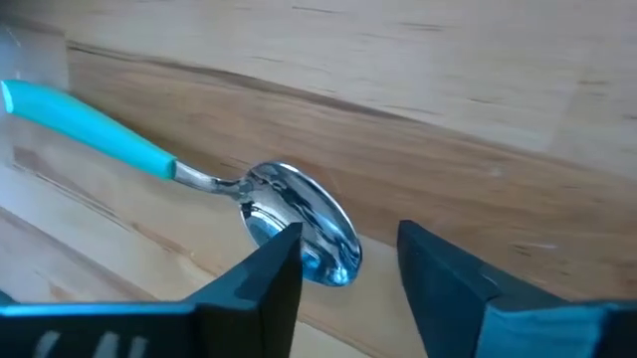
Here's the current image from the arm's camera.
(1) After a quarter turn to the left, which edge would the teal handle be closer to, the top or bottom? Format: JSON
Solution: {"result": "bottom"}
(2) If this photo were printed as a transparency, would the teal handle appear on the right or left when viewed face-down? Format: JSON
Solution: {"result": "right"}
